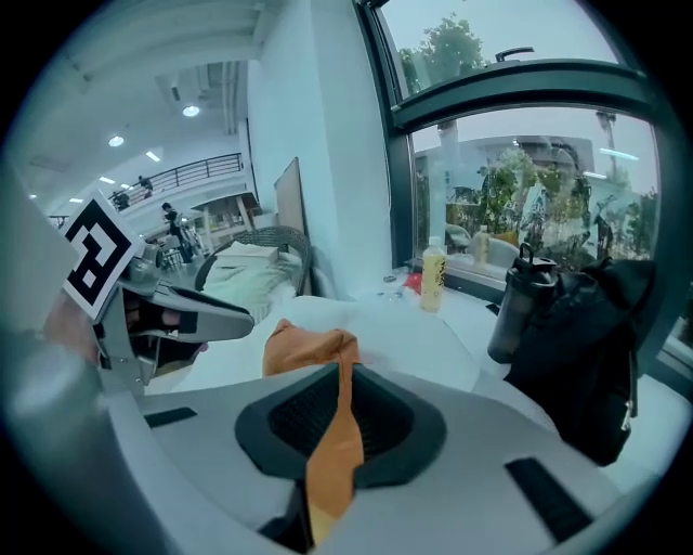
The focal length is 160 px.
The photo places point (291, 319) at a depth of 32.7 centimeters.
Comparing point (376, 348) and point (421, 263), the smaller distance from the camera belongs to point (376, 348).
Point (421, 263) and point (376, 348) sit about 52.2 centimeters from each other.
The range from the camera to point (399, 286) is 60.7 centimeters.
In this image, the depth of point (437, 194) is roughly 57.2 centimeters.
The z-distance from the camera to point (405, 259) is 72.3 centimeters.
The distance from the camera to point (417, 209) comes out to 66.1 centimeters.
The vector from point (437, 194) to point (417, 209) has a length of 11.2 centimeters.
